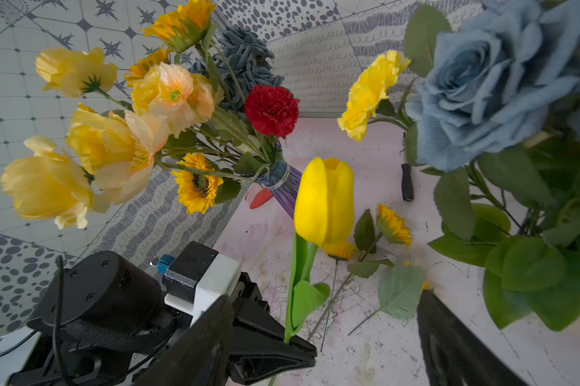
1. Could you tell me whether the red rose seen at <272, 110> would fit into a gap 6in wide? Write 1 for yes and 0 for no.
1
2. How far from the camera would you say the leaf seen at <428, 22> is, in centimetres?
17.7cm
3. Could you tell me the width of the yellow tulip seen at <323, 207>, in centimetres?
3.1cm
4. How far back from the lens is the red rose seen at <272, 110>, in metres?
0.308m
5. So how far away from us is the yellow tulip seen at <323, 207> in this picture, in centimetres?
12.0cm
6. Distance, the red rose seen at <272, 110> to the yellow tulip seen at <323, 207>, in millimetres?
219mm
